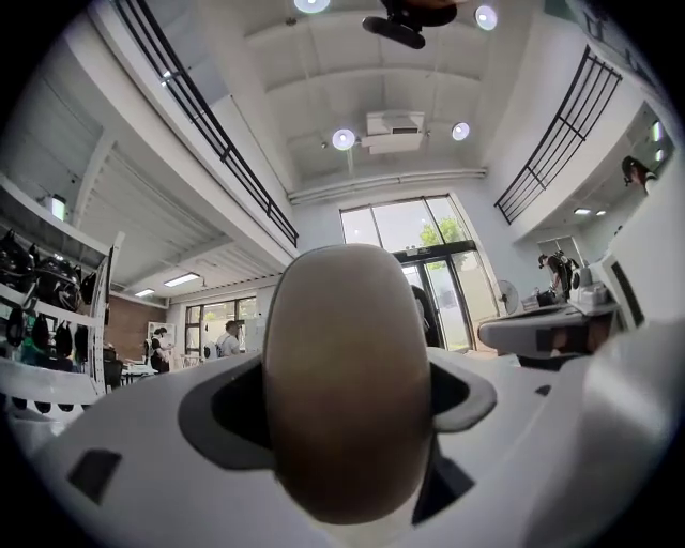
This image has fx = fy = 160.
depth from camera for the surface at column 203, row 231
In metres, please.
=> 1.861 m, roughly.
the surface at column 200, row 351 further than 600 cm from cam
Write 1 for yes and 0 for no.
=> 0
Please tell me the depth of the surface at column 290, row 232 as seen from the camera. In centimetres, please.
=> Somewhere near 368.9 cm.
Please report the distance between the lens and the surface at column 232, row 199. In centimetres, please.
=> 151.4 cm or so.
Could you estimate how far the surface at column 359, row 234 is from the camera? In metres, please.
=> About 4.147 m.
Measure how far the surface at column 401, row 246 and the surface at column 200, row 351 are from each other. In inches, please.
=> roughly 252.4 in
